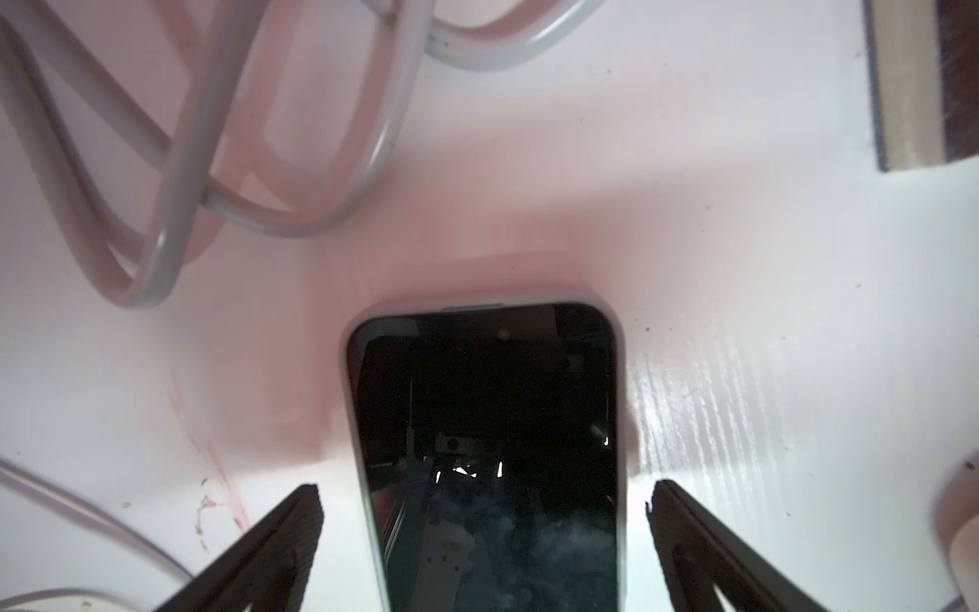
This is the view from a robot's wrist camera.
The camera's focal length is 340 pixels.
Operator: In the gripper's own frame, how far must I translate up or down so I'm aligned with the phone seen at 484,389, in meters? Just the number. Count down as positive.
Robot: -0.028
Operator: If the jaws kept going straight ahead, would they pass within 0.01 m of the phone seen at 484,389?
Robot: no
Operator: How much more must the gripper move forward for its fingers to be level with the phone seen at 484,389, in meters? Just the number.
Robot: 0.009
